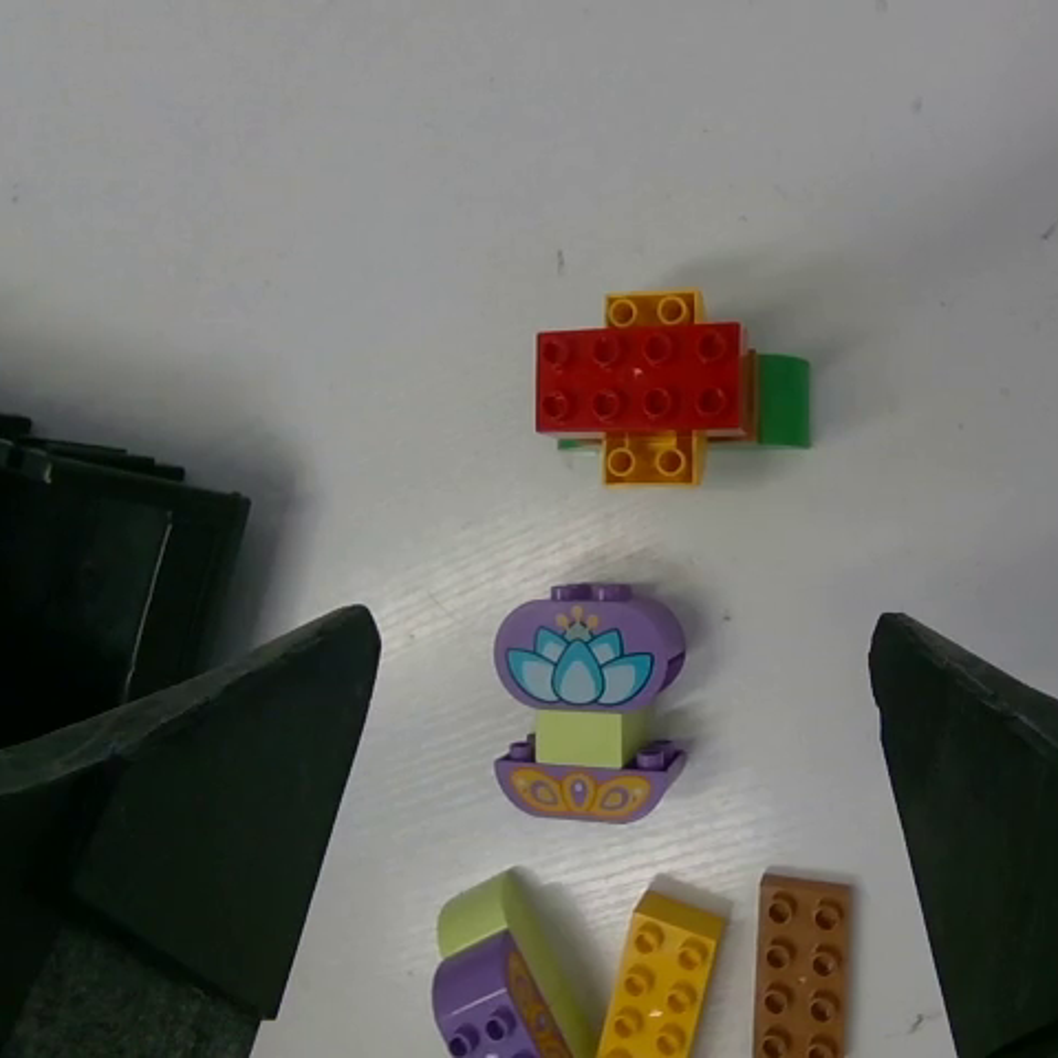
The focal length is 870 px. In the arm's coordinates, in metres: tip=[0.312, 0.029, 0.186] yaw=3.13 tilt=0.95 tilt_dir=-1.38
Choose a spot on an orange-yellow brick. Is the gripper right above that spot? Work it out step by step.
Orange-yellow brick: pixel (673, 937)
Going straight down, the gripper lands at: (771, 594)
Gap right in the picture ≈ -0.033 m
Gap up in the picture ≈ -0.122 m
Picture right, in the arm's axes = (cos(yaw), sin(yaw)) = (cos(3.13), sin(3.13)) = (-1.000, 0.012)
Picture up, in the arm's axes = (-sin(yaw), cos(yaw)) = (-0.012, -1.000)
Move = gap right × picture right + gap up × picture up = -0.033 × (-1.000, 0.012) + (-0.122) × (-0.012, -1.000) = (0.034, 0.122) m
Goal = tip + move = (0.312, 0.029) + (0.034, 0.122) = (0.346, 0.151) m
Distance to move = √(0.034² + 0.122²) = 0.127 m
Lined up (within 0.02 m)? 0.127 ≥ 0.02, so no
